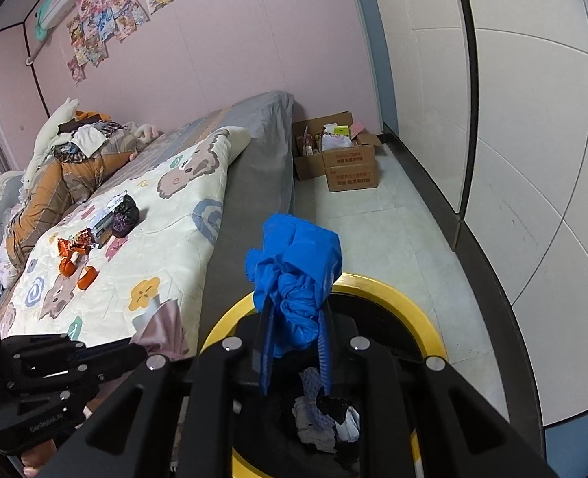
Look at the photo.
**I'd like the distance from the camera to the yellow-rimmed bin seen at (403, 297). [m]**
approx. 0.256 meters

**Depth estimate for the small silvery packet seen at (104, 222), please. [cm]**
approx. 44.3 centimeters

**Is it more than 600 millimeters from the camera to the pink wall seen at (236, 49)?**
yes

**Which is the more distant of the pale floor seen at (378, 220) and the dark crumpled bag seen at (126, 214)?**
the pale floor

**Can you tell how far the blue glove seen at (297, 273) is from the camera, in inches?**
approx. 4.2 inches

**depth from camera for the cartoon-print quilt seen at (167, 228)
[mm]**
approx. 397 millimeters

